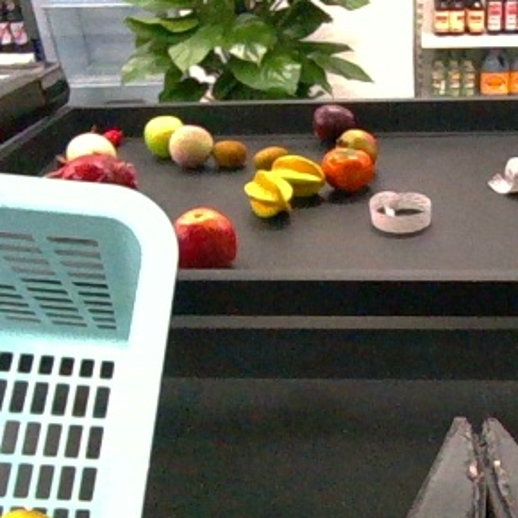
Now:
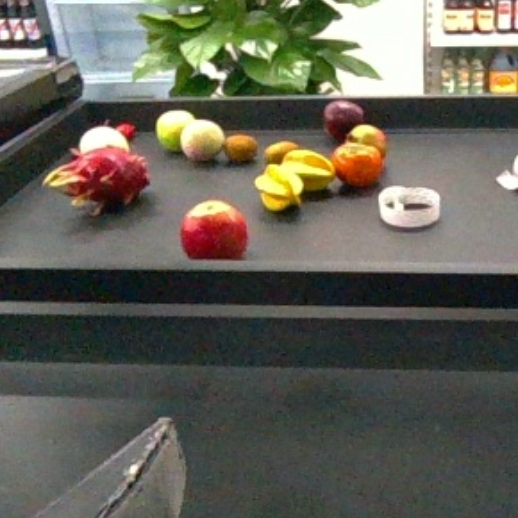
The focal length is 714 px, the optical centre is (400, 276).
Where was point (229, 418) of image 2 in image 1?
[219, 432]
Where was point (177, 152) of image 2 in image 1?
[165, 158]
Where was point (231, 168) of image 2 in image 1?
[220, 175]
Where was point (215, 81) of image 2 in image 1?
[204, 84]
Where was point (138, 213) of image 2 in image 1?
hidden
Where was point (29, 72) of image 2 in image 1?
[15, 78]
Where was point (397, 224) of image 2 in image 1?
[388, 229]
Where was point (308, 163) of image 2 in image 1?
[297, 169]
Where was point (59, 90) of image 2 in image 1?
[45, 96]
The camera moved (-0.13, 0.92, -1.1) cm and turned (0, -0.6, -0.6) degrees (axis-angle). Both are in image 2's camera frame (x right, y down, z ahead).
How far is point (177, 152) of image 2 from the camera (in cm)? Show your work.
Same point in image 1: (165, 158)
Lens distortion: small
With the camera's turn undone = (165, 158) rotated by (0, 0.6, 0.6) degrees = (175, 156)
Disparity in y = 156 - 152 = 4 px, too small to triangulate
Depth by eye ≈ 144.9 cm
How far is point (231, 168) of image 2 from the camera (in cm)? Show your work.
Same point in image 1: (220, 175)
Lens distortion: small
With the camera's turn undone = (220, 175) rotated by (0, 0.6, 0.6) degrees = (229, 173)
Disparity in y = 173 - 168 = 5 px, too small to triangulate
Depth by eye ≈ 135.9 cm
